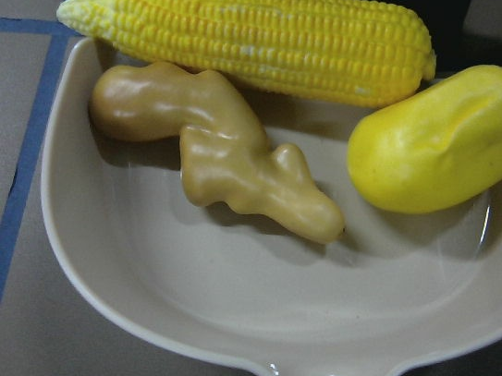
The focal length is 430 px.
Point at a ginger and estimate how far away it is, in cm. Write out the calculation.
Location: (154, 102)
Edge pixels: (114, 67), (336, 238)
Apparent size = √((336 - 114)² + (238 - 67)²) = 280 px
True size ≈ 12.8 cm
Distance from the camera = focal length × true size / apparent size = 430 × 12.8 / 280 = 19.7 cm
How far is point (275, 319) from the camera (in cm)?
20.0
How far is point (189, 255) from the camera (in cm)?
20.7
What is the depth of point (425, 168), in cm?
18.1
